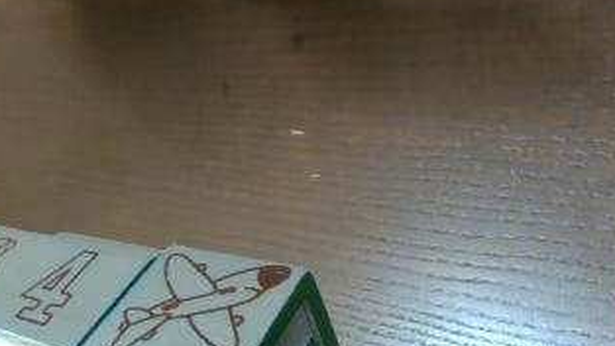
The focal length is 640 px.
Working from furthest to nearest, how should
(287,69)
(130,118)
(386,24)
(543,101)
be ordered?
1. (130,118)
2. (287,69)
3. (386,24)
4. (543,101)

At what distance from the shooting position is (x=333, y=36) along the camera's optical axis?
0.758 feet

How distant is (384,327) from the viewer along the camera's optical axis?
0.749ft

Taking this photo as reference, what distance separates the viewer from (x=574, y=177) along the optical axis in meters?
0.194

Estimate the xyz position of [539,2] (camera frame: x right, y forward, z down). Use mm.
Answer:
(70, 196, -52)

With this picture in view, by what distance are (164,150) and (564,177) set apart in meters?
0.162

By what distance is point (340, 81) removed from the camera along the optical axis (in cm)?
23.0

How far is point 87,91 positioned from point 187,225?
84 millimetres

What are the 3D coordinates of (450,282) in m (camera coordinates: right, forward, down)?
(0.048, 0.215, 0.036)

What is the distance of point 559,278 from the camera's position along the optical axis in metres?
0.198

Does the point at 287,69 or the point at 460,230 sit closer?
the point at 460,230

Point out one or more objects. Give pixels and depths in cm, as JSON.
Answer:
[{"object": "plane block", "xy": [191, 303], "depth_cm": 10.4}]

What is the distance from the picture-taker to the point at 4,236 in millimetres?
132

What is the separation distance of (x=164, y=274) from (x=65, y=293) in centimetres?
1.9

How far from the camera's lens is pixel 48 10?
1.009ft

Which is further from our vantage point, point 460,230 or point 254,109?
point 254,109

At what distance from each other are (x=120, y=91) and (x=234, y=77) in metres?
0.064

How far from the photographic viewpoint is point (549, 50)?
0.195 meters
